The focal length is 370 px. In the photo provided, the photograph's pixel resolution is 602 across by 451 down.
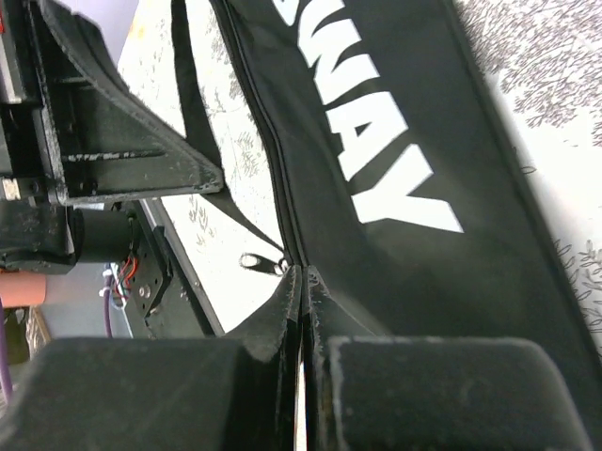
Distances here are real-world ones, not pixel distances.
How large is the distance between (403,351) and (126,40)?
62.1 cm

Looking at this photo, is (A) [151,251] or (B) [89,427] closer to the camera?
(B) [89,427]

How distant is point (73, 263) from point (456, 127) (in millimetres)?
380

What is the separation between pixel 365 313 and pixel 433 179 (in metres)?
0.082

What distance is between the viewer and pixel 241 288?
0.306 meters

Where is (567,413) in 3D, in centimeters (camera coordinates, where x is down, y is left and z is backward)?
(1.5, -2.2, -3.0)

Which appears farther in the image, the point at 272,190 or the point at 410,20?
the point at 272,190

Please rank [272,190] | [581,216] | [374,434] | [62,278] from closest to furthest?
[374,434]
[581,216]
[272,190]
[62,278]

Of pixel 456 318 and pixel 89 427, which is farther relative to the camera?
pixel 456 318

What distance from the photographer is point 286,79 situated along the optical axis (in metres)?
0.271

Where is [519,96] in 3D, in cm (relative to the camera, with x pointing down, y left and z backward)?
(-6.3, -10.2, -17.3)

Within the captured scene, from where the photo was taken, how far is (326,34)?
0.230m

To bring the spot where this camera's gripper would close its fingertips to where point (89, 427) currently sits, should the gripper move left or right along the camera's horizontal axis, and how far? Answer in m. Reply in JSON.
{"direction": "left", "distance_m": 0.016}

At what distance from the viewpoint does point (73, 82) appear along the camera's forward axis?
18.4cm

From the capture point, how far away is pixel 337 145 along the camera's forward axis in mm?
229

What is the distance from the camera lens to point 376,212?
0.675 ft

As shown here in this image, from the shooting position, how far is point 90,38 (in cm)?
19.9

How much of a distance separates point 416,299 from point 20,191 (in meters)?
0.198

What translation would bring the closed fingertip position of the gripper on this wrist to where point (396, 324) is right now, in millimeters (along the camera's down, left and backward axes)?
(31, -51, -47)

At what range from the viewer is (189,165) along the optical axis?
7.97 inches

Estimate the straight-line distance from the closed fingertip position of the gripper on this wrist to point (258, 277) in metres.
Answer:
0.149

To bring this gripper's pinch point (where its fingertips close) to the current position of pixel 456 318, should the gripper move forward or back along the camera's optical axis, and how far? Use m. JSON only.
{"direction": "forward", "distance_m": 0.025}

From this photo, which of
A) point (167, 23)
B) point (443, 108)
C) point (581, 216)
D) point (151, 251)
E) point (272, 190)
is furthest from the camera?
point (167, 23)

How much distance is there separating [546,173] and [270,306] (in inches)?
5.58

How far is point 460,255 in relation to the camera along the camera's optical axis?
0.174 m

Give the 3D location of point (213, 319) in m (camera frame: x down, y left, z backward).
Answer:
(0.082, 0.082, -0.332)

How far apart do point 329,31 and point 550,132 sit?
140mm
